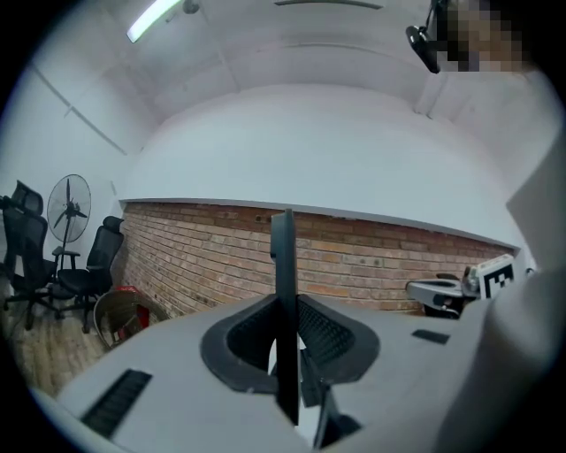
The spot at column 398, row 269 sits 602mm from the camera.
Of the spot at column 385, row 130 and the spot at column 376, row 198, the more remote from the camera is the spot at column 385, row 130.
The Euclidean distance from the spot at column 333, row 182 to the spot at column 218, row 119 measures 1361mm.
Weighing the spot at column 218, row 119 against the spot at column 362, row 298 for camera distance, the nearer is the spot at column 362, row 298.
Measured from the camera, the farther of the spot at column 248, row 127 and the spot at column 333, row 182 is the spot at column 248, row 127.
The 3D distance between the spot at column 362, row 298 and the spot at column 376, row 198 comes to 536mm.
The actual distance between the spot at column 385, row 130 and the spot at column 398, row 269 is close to 987mm.
